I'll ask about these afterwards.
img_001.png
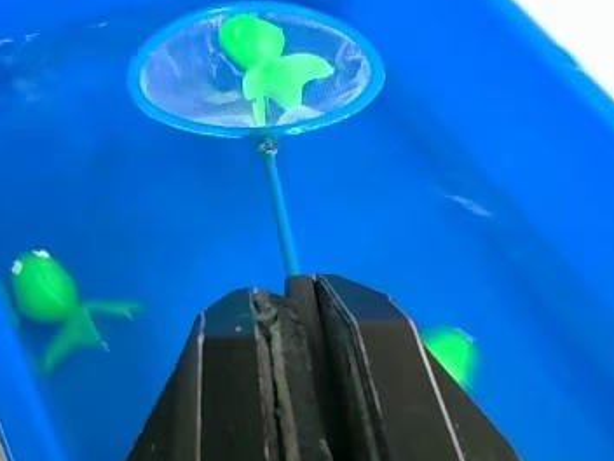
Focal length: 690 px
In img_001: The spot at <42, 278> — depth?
~20 cm
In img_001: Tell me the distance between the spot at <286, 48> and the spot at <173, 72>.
~4 cm
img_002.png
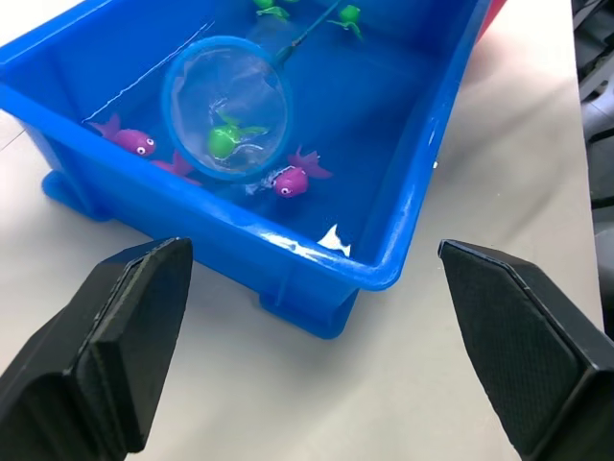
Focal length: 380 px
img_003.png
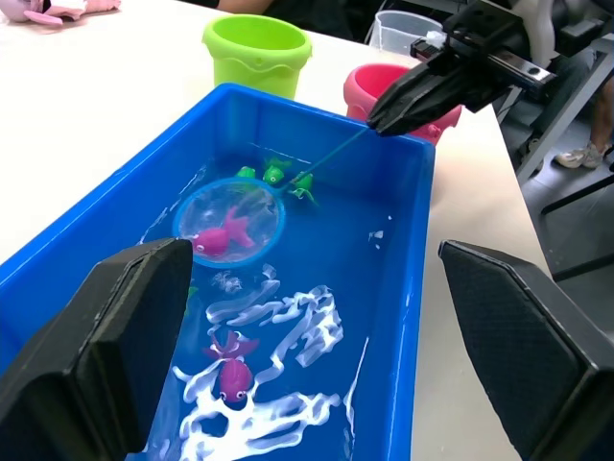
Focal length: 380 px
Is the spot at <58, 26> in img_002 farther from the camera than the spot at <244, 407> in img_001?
yes
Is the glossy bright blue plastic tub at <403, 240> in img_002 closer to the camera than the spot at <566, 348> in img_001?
yes
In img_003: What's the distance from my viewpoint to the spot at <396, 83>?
~26 cm
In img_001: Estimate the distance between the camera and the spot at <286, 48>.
~21 cm
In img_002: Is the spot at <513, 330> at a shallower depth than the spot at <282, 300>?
yes
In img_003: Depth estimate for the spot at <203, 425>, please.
~19 cm
